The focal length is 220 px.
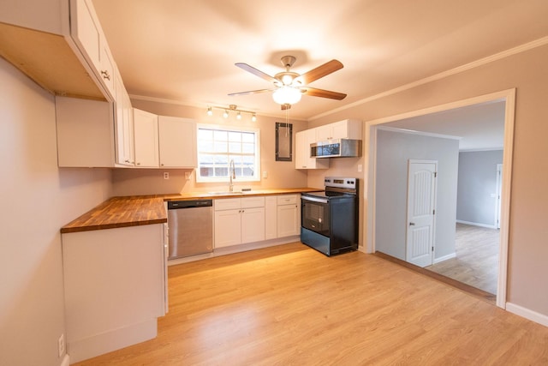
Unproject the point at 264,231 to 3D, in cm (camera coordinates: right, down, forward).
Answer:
(-17, 82, 372)

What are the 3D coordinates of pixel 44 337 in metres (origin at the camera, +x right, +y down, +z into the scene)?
(-1.31, 0.88, 1.24)

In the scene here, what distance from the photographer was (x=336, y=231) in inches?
135

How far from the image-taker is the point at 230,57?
7.21 feet

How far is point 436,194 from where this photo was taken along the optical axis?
15.3ft

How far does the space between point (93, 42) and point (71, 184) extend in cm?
114

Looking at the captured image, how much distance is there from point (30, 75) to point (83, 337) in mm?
1739

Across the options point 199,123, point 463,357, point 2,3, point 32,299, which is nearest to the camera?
point 2,3

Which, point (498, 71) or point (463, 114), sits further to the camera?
point (463, 114)

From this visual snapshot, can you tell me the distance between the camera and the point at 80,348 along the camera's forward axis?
1562mm

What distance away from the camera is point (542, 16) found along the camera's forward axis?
159 centimetres

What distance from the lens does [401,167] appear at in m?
4.11

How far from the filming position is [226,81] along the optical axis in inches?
110

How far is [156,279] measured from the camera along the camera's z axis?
176 cm

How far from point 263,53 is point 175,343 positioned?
264 centimetres

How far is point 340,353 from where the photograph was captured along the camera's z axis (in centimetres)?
160

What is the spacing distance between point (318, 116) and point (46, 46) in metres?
4.05

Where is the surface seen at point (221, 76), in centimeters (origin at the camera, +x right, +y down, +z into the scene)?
(-64, -130, 266)

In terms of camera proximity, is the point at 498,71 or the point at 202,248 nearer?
the point at 498,71

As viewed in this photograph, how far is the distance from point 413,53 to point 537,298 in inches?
98.3

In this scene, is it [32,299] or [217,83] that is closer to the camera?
[32,299]

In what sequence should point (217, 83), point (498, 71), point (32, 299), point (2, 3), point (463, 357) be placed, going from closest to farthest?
point (2, 3) → point (32, 299) → point (463, 357) → point (498, 71) → point (217, 83)

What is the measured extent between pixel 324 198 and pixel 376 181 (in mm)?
1006
